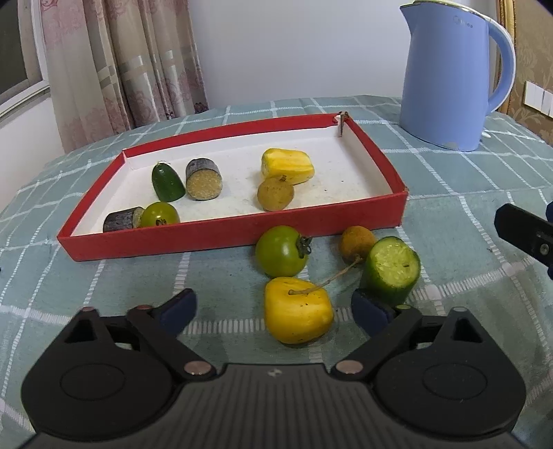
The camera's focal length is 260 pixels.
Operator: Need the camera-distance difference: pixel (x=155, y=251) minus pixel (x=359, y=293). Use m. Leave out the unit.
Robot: 0.080
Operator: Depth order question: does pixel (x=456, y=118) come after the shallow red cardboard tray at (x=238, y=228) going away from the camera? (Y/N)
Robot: Y.
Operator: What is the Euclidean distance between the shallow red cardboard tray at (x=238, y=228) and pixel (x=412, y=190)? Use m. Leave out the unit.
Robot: 0.181
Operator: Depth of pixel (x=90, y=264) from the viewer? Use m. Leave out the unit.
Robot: 0.203
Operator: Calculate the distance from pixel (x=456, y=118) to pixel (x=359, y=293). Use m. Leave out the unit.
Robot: 0.336
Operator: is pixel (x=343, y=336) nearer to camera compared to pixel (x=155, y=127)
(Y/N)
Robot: Y.
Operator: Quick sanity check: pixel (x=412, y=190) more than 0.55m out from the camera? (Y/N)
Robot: N.
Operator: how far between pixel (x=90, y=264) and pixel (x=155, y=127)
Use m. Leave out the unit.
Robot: 0.382
